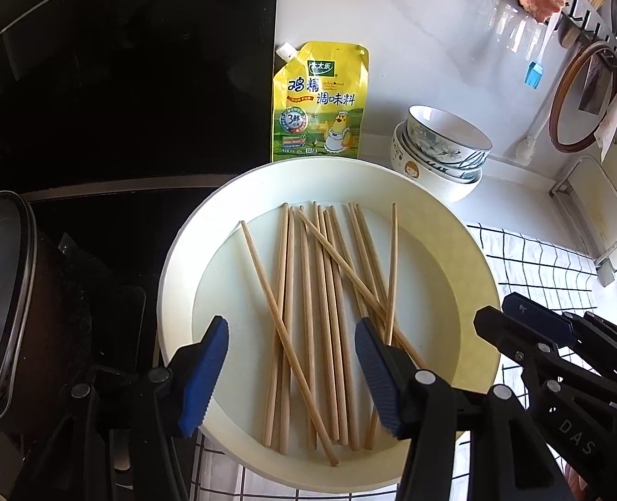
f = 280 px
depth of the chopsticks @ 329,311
9.6 inches
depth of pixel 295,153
14.5 inches
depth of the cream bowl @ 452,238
10.5 inches
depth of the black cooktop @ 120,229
11.3 inches
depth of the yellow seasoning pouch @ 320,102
12.9 inches
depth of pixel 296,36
10.4 inches
